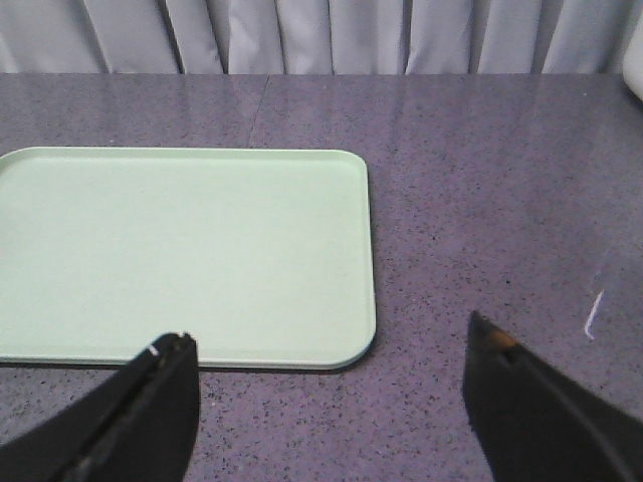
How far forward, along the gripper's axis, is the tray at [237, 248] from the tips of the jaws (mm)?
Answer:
283
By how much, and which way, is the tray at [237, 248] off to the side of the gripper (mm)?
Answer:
73 left
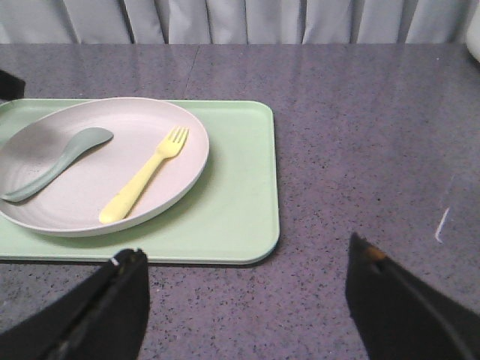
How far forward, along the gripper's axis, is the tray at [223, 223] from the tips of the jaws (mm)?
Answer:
218
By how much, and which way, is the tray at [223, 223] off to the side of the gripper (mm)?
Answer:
18 left
